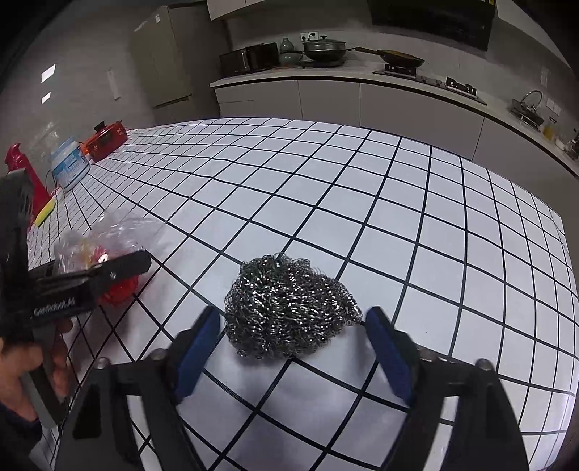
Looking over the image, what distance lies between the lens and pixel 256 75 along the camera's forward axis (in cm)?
128.4

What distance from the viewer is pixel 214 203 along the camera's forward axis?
0.710 feet

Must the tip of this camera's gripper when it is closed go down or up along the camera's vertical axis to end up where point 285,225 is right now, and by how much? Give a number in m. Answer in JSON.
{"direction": "up", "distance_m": 0.057}

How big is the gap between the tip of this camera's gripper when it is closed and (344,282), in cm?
4.0

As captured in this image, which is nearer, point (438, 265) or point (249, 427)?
point (249, 427)

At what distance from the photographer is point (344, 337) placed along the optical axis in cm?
12.2

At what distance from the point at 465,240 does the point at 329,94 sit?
1416 mm

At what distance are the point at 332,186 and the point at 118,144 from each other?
75.2cm

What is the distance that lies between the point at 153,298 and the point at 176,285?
25 millimetres

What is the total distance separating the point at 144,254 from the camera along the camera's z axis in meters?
0.145

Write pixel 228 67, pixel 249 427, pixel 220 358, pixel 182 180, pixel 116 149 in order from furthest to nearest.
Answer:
pixel 228 67 > pixel 116 149 > pixel 182 180 > pixel 220 358 > pixel 249 427

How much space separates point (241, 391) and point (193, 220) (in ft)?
0.533

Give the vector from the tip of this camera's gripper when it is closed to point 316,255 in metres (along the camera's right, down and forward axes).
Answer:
(0.018, -0.033, 0.031)

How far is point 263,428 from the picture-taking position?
0.305 feet

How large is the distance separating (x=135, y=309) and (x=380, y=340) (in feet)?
0.594

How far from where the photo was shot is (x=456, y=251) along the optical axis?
14.3 cm

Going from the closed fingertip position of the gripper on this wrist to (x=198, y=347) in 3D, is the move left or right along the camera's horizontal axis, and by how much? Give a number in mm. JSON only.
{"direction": "left", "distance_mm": 41}

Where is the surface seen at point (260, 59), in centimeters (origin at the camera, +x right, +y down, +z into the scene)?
(-24.7, -155.7, 130.7)

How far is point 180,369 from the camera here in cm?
6.5

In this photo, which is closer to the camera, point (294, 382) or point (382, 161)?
point (294, 382)

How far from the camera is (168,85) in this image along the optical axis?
1.414 m

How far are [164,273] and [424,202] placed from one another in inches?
9.59

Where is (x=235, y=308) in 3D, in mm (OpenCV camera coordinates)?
(-25, 26, 96)

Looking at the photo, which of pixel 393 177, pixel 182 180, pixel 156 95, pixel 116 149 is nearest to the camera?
pixel 393 177

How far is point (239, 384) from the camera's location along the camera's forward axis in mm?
111

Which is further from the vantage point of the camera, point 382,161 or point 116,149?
point 116,149

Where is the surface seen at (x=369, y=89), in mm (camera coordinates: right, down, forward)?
(464, -949, 1003)
